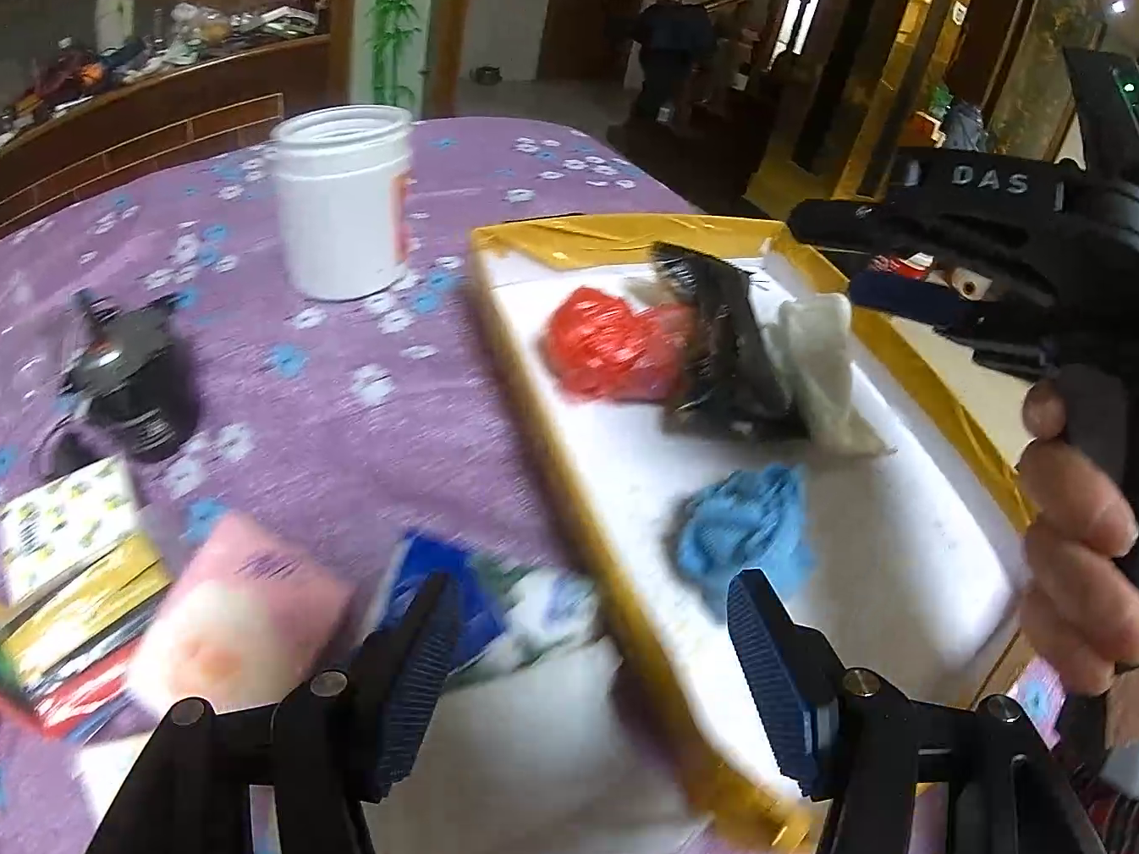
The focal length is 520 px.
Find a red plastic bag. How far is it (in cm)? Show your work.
Location: (608, 349)
Edge pixels: (545, 334), (682, 361)
Size in the image = √((682 - 545)² + (361 - 334)²) = 140 px
True size ≈ 6.6 cm
Depth = focal length · true size / size in the image = 520 · 6.6 / 140 = 24.5 cm
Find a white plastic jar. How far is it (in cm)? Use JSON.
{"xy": [340, 162], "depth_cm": 22.0}
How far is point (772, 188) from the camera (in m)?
1.905
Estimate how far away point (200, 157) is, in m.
0.701
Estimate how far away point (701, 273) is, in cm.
27.4
